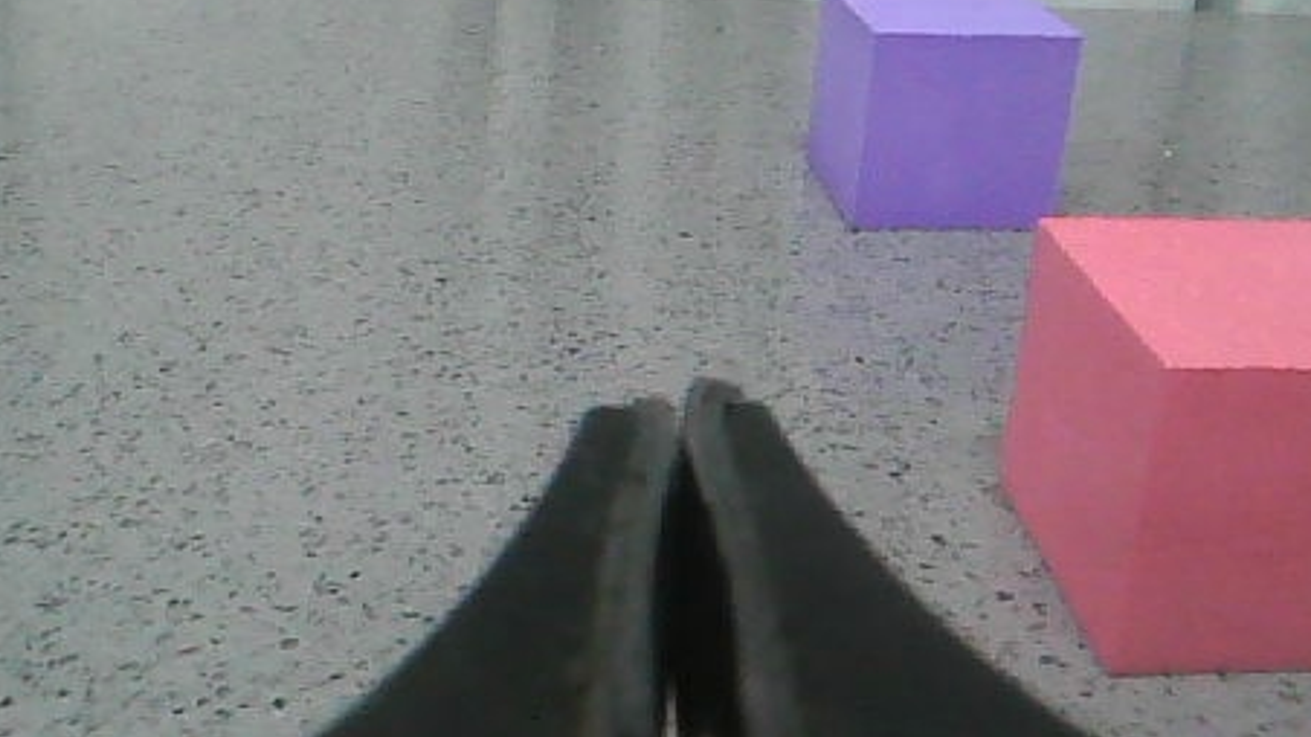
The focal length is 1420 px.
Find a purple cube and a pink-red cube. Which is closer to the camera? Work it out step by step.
Purple cube: pixel (944, 85), depth ≈ 39.9 cm
Pink-red cube: pixel (1260, 433), depth ≈ 22.6 cm
Depths: 22.6 < 39.9
Answer: pink-red cube
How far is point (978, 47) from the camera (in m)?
0.395
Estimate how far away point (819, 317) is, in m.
0.359
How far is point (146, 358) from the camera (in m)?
0.322
